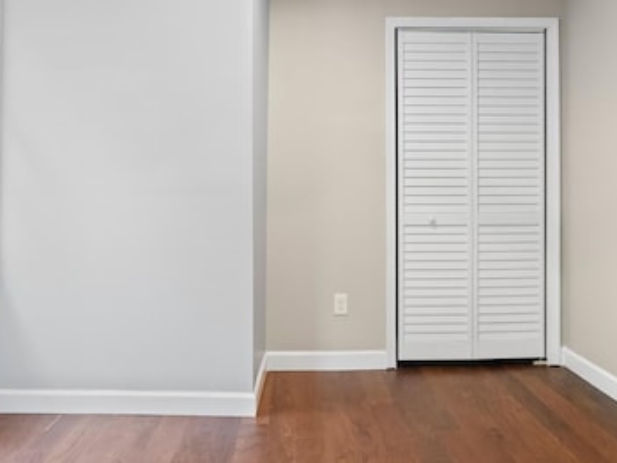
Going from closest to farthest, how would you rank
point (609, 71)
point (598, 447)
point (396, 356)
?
point (598, 447) → point (609, 71) → point (396, 356)

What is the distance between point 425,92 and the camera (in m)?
3.30

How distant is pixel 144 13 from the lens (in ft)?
8.41

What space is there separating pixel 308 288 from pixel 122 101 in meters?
1.49

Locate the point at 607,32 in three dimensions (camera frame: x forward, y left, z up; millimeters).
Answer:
(2854, -1547, 1035)

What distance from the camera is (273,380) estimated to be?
124 inches

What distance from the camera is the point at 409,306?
3391 millimetres

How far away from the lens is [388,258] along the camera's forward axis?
3.35m

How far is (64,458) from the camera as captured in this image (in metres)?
2.25

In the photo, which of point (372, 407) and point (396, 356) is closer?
point (372, 407)

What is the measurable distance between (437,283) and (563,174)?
3.27 feet

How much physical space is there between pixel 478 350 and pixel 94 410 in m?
2.18

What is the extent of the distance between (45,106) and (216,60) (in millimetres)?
856

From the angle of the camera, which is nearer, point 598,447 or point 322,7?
point 598,447

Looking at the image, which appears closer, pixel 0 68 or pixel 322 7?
pixel 0 68

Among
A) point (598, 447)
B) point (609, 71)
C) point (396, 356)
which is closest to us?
point (598, 447)

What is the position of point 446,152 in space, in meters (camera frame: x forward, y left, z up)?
(3.33, -0.82, 0.48)

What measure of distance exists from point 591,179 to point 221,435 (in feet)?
7.62

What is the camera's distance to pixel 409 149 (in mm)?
3315

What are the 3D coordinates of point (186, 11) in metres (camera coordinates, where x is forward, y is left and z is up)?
(2.56, 0.58, 1.05)

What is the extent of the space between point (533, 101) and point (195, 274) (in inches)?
88.1

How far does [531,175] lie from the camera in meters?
3.37

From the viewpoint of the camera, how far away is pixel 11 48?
8.46 feet
